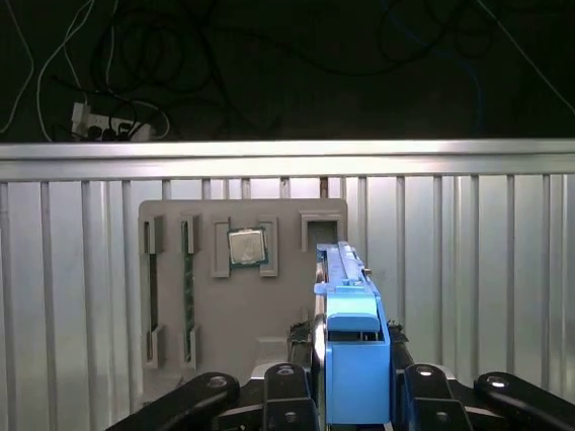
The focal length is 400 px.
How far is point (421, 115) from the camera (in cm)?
123.9
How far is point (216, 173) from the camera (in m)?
0.403
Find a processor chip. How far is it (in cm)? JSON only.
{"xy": [248, 248], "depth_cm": 38.5}
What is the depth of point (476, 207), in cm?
42.1
